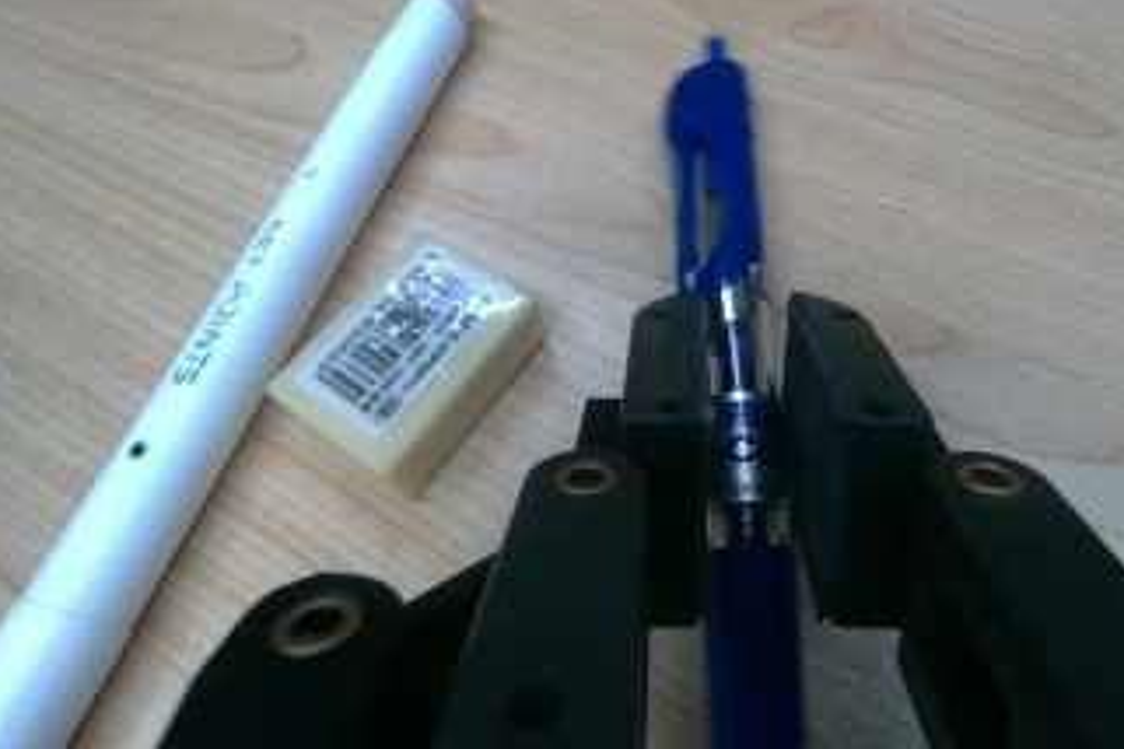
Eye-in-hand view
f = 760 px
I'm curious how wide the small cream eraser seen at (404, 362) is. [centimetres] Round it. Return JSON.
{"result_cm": 3}
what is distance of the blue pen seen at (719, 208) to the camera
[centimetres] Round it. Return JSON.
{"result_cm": 11}
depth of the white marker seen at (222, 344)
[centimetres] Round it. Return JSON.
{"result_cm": 10}
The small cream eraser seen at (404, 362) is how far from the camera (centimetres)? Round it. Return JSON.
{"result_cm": 10}
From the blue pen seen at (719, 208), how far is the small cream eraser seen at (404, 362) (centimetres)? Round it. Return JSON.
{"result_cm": 5}
